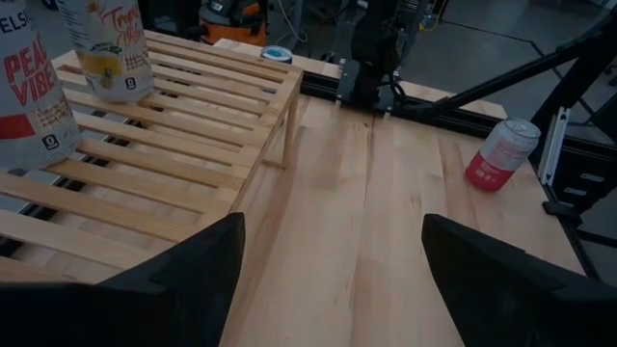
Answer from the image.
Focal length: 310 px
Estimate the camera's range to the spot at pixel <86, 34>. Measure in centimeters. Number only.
24.4
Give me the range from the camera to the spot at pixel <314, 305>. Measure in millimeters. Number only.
354
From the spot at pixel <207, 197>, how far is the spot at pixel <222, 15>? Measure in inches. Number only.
82.4
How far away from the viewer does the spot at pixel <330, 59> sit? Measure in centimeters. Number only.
266.2
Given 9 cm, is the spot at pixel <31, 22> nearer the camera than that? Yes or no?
no
